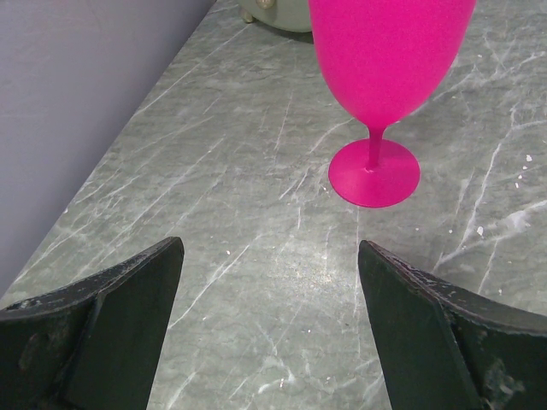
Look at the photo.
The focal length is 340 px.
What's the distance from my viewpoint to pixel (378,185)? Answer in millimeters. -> Approximately 275 millimeters
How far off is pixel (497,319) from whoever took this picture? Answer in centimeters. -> Approximately 6.8 centimeters
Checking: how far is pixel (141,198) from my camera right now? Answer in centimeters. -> Approximately 32.1 centimeters
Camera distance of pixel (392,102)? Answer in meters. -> Approximately 0.185 meters
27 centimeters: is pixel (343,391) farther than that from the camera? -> No
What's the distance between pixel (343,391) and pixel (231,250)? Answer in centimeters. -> Approximately 12.9 centimeters
